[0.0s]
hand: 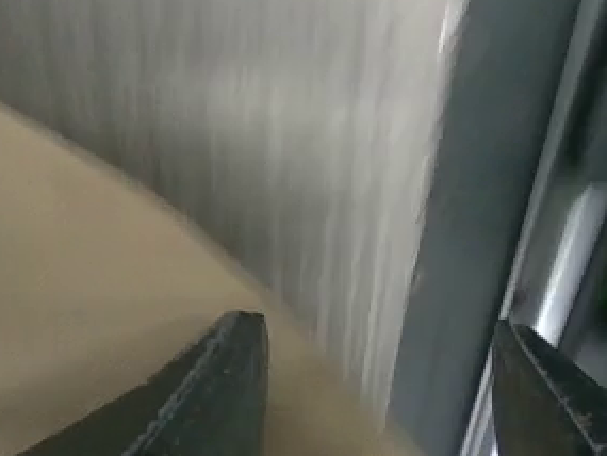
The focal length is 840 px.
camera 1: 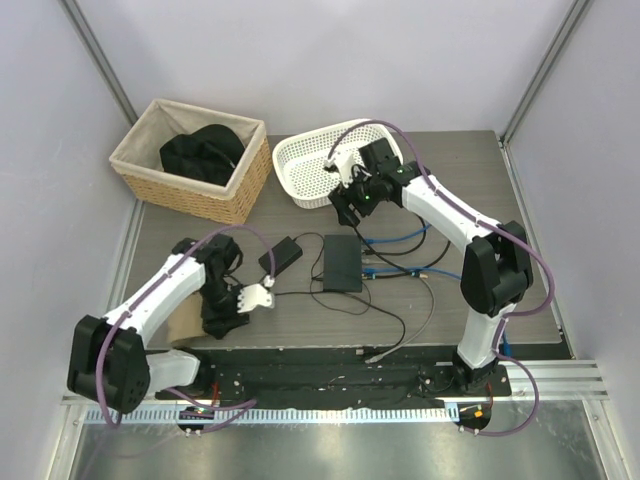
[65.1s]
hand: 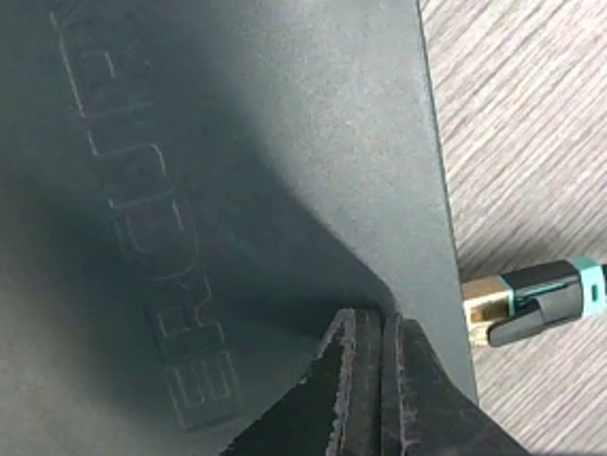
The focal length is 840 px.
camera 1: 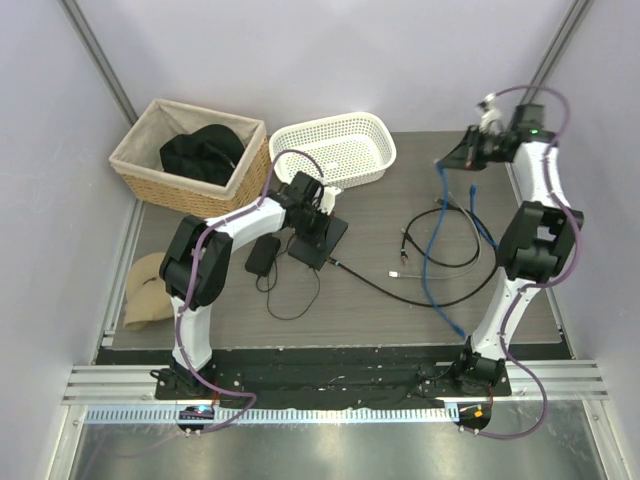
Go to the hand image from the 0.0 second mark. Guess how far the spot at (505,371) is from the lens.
12.7 cm

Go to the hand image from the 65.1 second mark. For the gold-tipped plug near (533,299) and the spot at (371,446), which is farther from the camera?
the gold-tipped plug near (533,299)

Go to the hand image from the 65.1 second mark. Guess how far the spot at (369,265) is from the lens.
14.7 cm

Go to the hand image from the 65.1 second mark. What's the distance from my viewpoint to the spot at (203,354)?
14.7 cm

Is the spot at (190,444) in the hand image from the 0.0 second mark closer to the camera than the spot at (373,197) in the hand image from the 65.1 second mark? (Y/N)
Y

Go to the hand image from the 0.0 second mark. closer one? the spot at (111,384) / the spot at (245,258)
the spot at (111,384)

